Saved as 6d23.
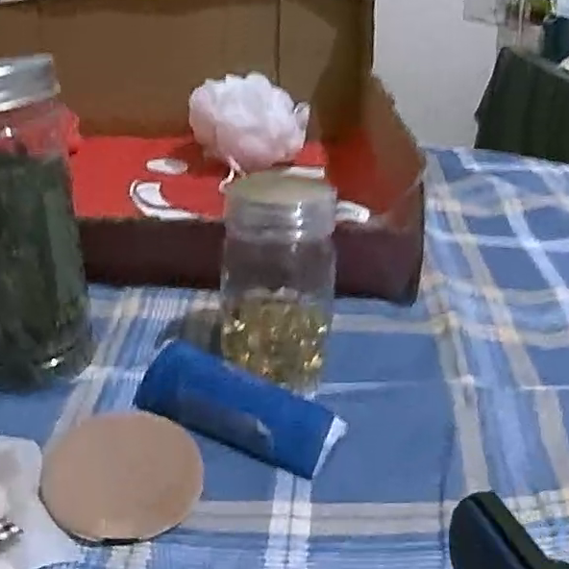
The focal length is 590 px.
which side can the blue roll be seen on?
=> left
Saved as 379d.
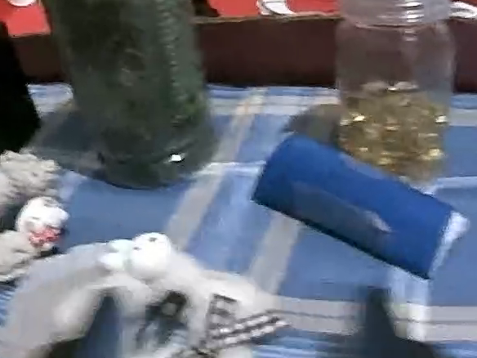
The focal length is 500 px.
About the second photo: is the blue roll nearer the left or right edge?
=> right
